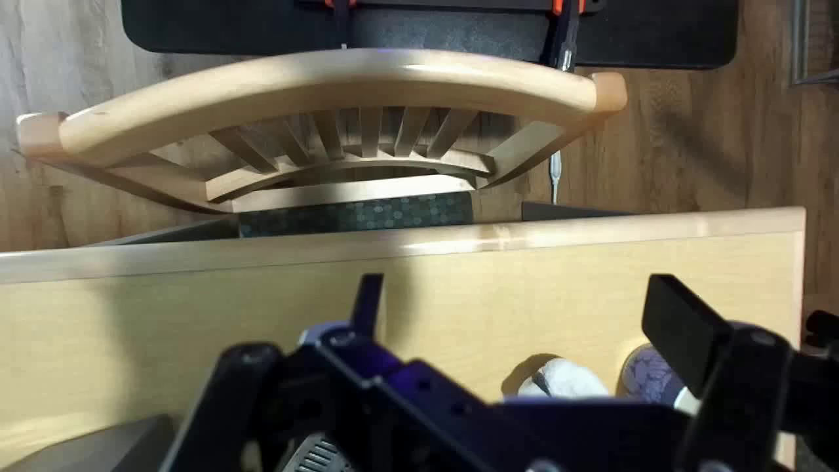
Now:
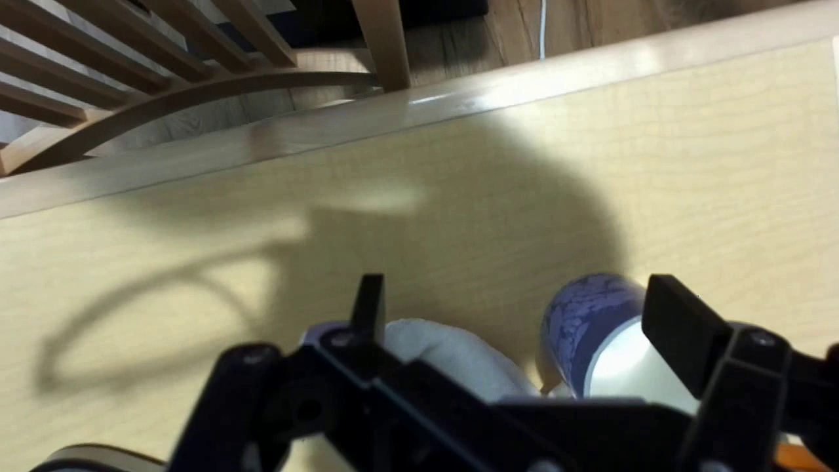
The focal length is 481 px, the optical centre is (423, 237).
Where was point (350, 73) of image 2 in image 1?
[475, 170]
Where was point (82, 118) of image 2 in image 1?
[277, 168]
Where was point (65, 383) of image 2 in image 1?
hidden
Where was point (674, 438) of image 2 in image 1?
on the gripper
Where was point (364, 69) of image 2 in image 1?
[486, 170]
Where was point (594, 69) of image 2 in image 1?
[675, 229]
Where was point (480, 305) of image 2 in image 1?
[590, 353]
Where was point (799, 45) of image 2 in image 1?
[778, 233]
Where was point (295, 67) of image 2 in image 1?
[439, 160]
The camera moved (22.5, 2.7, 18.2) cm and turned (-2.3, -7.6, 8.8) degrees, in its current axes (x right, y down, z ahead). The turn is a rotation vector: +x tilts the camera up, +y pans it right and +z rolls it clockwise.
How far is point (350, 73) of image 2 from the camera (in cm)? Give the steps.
In image 1: (475, 170)
Lens distortion: small
With the camera's turn undone = (475, 170) rotated by (2.3, 7.6, -8.8) degrees = (528, 136)
Disparity in x = 528 − 350 = 178 px
Pixels from centre = 528 − 423 = 105 px
Depth = (focal length × move right − pixels from centre × move ahead) / disparity = (481 × 22.5 − 105 × 18.2) / 178 = (10822.5 − 1911) / 178 = 8911.5 / 178 = 50.1 cm
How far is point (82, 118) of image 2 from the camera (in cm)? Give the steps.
In image 1: (277, 168)
Lens distortion: small
With the camera's turn undone = (277, 168) rotated by (2.3, 7.6, -8.8) degrees = (334, 169)
Disparity in x = 334 − 82 = 252 px
Pixels from centre = 334 − 423 = -89 px
Depth = (focal length × move right − pixels from centre × move ahead) / disparity = (481 × 22.5 − (-89) × 18.2) / 252 = (10822.5 − (-1619.8)) / 252 = 12442.3 / 252 = 49.4 cm
